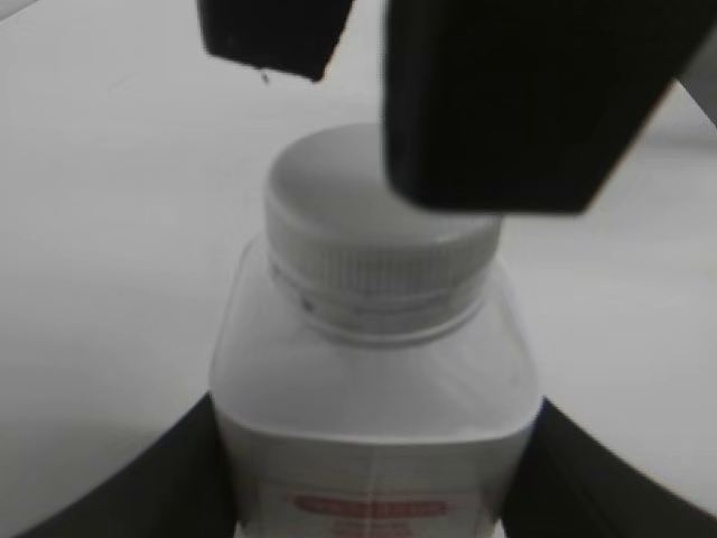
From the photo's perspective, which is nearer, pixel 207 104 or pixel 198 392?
pixel 198 392

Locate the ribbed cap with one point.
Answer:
(381, 235)

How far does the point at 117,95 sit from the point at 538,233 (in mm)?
303

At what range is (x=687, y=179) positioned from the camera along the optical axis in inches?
14.44

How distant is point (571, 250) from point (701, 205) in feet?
0.36

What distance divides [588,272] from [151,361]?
0.22 meters

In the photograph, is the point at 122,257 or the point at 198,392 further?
the point at 122,257

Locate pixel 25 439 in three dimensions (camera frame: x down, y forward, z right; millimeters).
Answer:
(67, 198, -119)

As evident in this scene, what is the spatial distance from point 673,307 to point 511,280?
0.08m

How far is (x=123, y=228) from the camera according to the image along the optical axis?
289mm

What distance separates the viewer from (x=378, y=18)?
0.55 meters

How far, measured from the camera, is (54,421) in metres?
0.20

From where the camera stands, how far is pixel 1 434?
199mm

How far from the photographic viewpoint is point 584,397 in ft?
0.75

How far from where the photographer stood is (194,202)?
0.31 m

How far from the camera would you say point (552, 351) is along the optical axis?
0.804 feet

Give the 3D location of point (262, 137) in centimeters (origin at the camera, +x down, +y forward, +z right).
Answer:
(-7.6, 36.9, -6.4)

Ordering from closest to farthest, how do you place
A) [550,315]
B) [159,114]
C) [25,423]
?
1. [25,423]
2. [550,315]
3. [159,114]
